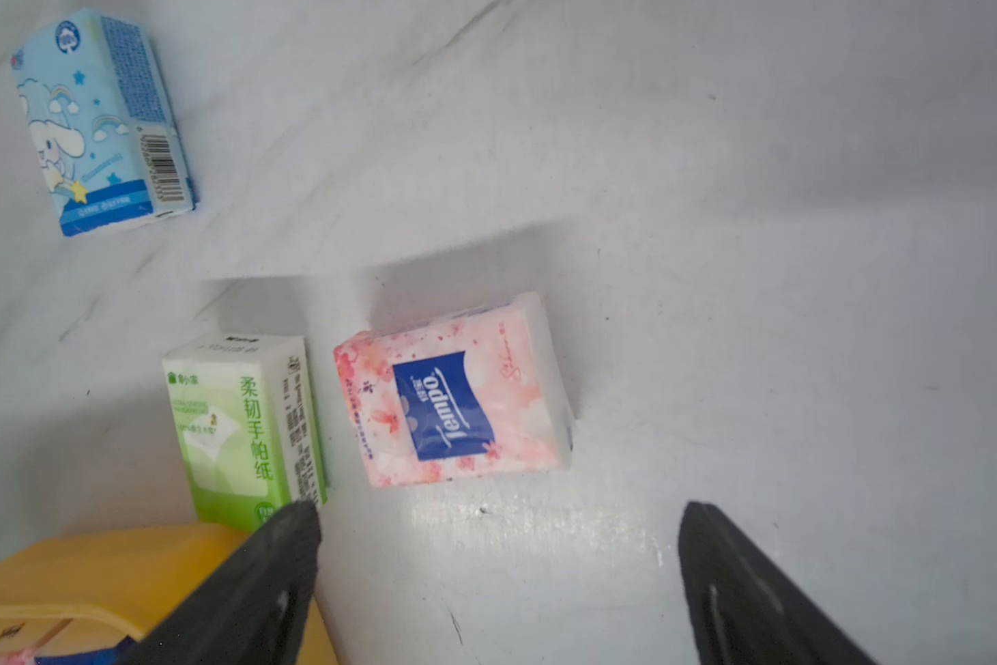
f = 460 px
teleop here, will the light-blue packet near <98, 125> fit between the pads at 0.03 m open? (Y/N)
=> N.
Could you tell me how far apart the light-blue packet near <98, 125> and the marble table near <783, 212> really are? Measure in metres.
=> About 0.244 m.
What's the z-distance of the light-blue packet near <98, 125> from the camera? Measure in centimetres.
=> About 17.5 cm.
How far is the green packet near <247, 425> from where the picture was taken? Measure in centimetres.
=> About 18.0 cm.
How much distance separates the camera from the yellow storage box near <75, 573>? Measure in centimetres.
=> About 20.1 cm.
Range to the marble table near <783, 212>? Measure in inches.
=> About 5.4 in.
